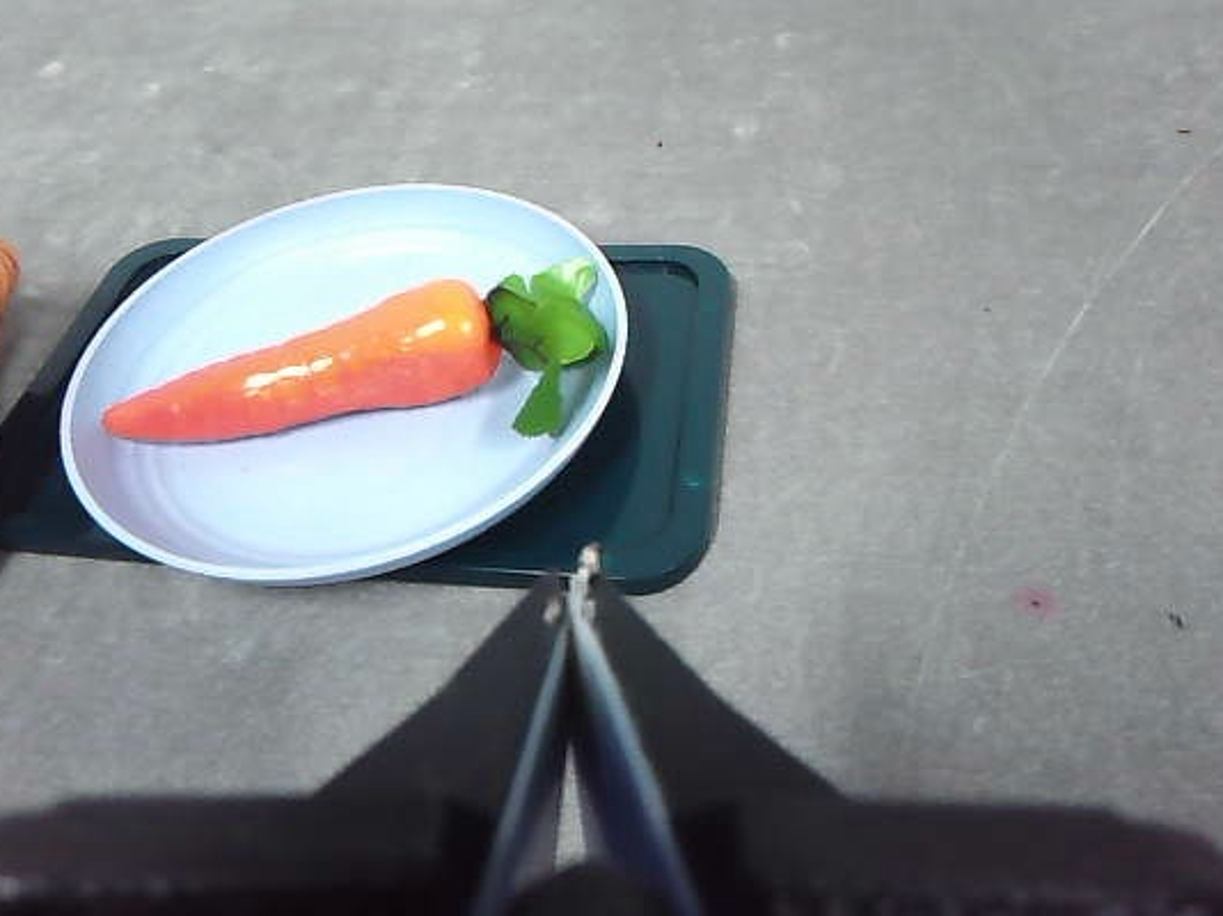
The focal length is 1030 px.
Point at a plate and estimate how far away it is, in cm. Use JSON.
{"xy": [351, 495], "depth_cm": 34.7}
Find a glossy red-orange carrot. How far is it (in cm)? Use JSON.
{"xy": [422, 346], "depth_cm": 34.5}
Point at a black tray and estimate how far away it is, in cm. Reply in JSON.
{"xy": [635, 493], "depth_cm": 33.7}
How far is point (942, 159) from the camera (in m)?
0.450
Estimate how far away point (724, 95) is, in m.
0.509
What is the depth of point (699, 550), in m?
0.319
